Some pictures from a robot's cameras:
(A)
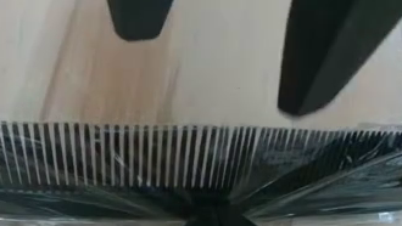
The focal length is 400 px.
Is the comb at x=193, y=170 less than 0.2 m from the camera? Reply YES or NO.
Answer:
YES.
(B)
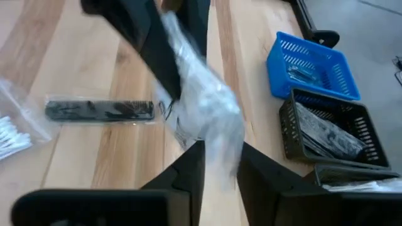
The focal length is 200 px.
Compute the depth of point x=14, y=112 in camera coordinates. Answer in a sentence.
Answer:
It's roughly 0.223 m from the lens.
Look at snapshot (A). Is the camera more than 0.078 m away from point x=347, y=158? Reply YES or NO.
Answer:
YES.
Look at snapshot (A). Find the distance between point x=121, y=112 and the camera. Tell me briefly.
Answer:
0.116 m.
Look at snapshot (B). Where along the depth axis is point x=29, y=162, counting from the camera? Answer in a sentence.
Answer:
The camera is 0.210 m from point x=29, y=162.
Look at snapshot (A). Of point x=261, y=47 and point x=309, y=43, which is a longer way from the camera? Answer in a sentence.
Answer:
Point x=261, y=47, it's more distant.
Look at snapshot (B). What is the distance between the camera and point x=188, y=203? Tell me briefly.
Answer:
Depth: 0.055 m.
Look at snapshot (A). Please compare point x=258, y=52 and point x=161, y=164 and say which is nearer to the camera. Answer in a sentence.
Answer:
Point x=161, y=164 is closer to the camera.
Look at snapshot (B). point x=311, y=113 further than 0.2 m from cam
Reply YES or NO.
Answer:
YES.
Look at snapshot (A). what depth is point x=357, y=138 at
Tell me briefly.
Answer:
Roughly 0.107 m.
